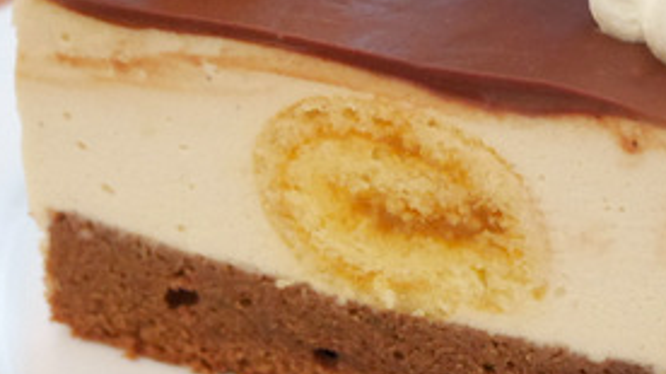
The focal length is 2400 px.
From one end to the other, the golden caramel swirl is roughly 3.3cm.
The chocolate glaze topping has a depth from the camera of 24.6cm.
